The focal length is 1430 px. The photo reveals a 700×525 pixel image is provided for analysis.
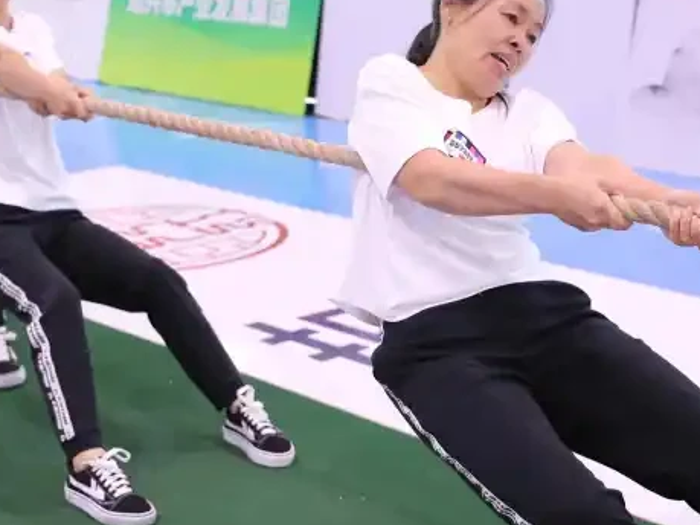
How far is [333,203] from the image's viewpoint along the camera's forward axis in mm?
5929

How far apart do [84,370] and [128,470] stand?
30 centimetres

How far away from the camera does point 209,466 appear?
327 cm

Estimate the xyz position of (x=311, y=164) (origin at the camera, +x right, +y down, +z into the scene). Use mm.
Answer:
(-182, -467, 6759)

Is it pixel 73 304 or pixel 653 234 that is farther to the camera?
pixel 653 234

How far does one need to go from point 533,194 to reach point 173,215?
3.68 m

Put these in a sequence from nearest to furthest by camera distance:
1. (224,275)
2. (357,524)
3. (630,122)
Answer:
1. (357,524)
2. (224,275)
3. (630,122)

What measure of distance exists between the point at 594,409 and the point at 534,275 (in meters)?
0.26

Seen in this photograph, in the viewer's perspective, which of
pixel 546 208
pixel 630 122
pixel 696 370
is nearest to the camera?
pixel 546 208

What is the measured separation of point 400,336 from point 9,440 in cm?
144

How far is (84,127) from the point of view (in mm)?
7765

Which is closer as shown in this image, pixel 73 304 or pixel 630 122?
pixel 73 304

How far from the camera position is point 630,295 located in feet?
15.1

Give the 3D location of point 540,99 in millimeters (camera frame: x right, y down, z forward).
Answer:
(331, -282, 2490)

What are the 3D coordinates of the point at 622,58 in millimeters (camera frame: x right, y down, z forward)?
(1172, -875, 6168)

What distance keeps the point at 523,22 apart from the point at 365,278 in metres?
0.50

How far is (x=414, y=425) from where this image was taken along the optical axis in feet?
7.74

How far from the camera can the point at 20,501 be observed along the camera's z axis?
10.2 ft

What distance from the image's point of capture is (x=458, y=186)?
2201 millimetres

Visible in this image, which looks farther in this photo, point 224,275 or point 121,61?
point 121,61

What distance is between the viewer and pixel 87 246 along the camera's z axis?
10.7 feet

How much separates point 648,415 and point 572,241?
314 cm

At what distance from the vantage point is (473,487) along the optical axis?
7.34 ft
